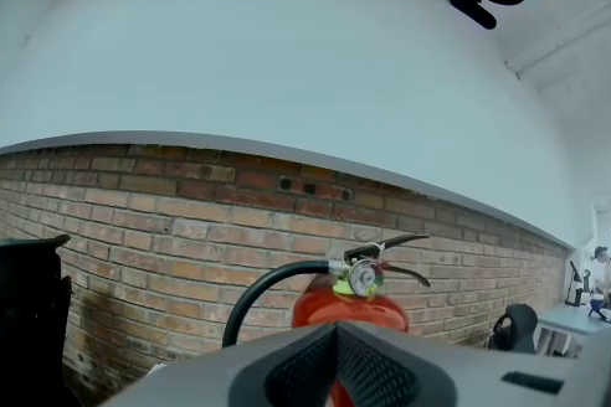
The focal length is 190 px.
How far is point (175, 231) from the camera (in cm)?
45.6
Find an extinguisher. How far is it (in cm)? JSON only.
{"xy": [344, 287], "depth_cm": 18.5}
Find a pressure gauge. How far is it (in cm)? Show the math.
Pixel: (366, 276)
Edges: (366, 259), (366, 295)
Apparent span = 295 − 259 = 36 px
Actual span ≈ 3.5 cm
Depth = focal length × actual span ÷ apparent span = 190 × 3.5 ÷ 36 = 18.5 cm
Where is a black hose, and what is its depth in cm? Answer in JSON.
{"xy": [294, 268], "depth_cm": 17.6}
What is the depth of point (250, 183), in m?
0.524
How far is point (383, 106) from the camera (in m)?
0.485
